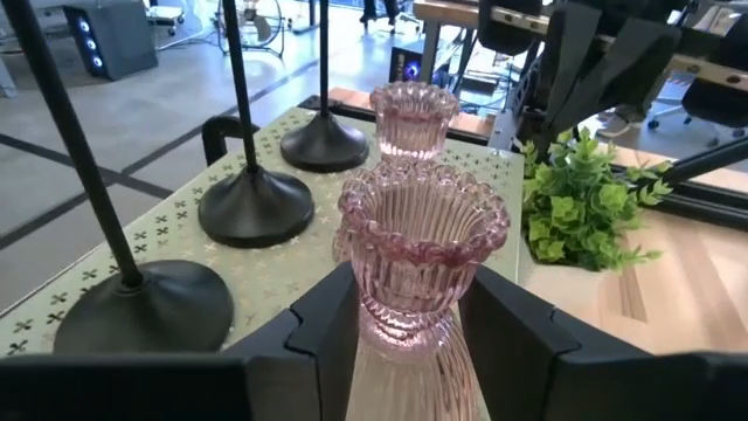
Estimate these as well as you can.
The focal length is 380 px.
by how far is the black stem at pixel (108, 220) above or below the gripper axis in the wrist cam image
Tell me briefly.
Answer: 0.007 metres up in the tool frame.
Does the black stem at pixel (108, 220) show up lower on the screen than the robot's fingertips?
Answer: No.
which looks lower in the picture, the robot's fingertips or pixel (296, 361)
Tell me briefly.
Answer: Pixel (296, 361) is lower in the picture.
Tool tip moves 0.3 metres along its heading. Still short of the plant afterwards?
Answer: no
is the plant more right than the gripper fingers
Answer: yes
